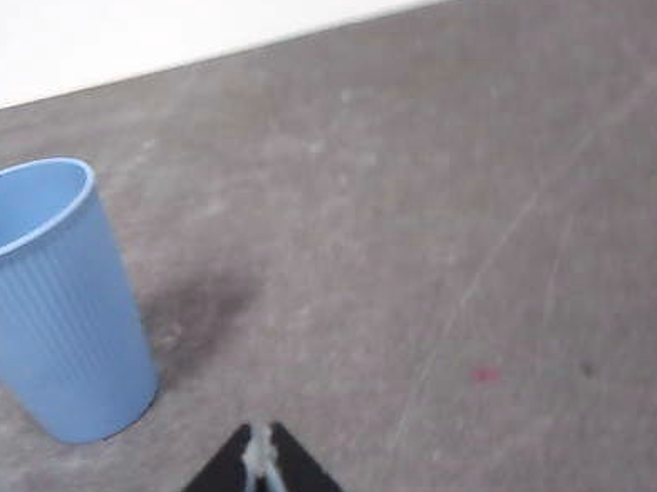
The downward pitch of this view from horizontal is 31 degrees.
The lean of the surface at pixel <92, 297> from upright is 7 degrees.
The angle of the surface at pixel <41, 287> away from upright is 6 degrees.
